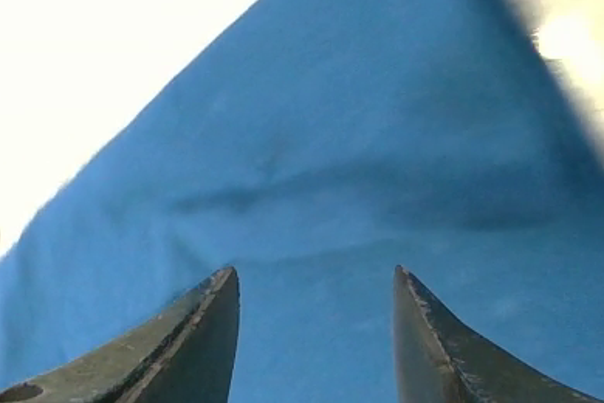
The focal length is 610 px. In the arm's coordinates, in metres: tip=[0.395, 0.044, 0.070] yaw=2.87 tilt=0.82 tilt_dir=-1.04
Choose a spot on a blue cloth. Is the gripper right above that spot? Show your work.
Blue cloth: pixel (375, 121)
Where the gripper would land: (429, 220)
Gap right in the picture ~ -0.021 m
Gap up in the picture ~ 0.030 m
Picture right, in the arm's axes = (cos(yaw), sin(yaw)) = (cos(2.87), sin(2.87)) = (-0.963, 0.268)
Picture up, in the arm's axes = (-sin(yaw), cos(yaw)) = (-0.268, -0.963)
Move = gap right * picture right + gap up * picture up = -0.021 * (-0.963, 0.268) + 0.030 * (-0.268, -0.963) = (0.012, -0.035) m
Goal = tip + move = (0.395, 0.044) + (0.012, -0.035) = (0.407, 0.009) m
Length of the move = sqrt(0.012**2 + (-0.035)**2) = 0.037 m
Lined up (within 0.02 m)? 0.037 >= 0.02, so no
